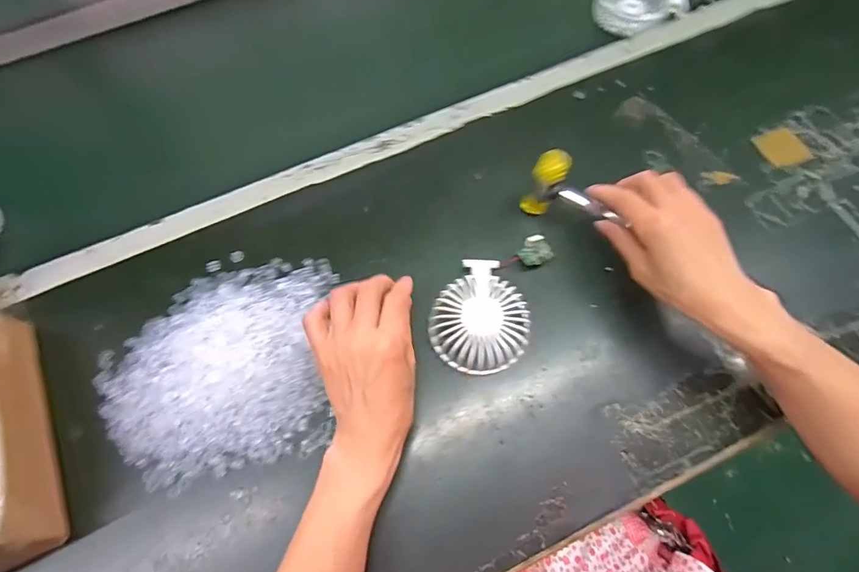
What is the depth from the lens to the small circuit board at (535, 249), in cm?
42.3
